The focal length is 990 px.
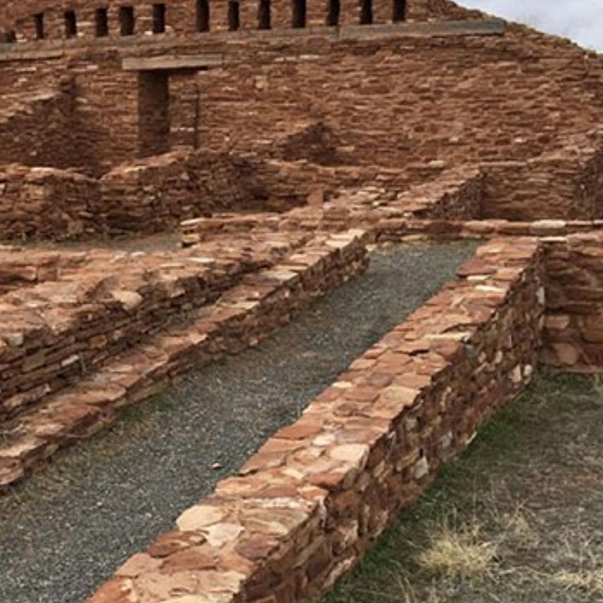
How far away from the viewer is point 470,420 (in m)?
7.03

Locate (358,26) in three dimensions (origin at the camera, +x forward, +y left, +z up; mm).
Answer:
(18157, -1045, 5066)

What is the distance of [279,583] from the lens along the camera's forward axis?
4.06 metres

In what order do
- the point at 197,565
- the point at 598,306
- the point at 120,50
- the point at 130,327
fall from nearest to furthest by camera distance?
the point at 197,565, the point at 130,327, the point at 598,306, the point at 120,50

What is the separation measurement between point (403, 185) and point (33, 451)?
34.4 ft

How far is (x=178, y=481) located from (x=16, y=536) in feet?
3.32

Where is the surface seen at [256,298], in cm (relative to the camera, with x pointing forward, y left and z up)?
(809, 37, 3)

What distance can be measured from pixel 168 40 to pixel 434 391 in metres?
15.2

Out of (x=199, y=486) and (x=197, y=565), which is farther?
(x=199, y=486)

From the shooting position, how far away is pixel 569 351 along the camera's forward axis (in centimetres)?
905

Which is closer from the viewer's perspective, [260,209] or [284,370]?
[284,370]

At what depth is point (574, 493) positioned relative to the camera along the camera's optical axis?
6.24m

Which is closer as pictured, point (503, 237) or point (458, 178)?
point (503, 237)

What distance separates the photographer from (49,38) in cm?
2111

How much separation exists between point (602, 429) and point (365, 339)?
189cm

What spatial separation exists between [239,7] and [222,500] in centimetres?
1644

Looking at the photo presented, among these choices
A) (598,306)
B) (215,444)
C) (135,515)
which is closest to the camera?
(135,515)

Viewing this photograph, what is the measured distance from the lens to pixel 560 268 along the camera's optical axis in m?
9.13

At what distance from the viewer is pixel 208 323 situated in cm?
760

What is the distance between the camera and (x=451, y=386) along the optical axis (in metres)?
6.52

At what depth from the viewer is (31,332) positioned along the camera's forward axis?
6.06 meters

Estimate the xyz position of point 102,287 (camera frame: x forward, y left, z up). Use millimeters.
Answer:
(7229, 1471, 102)

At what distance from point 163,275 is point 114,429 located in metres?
2.03
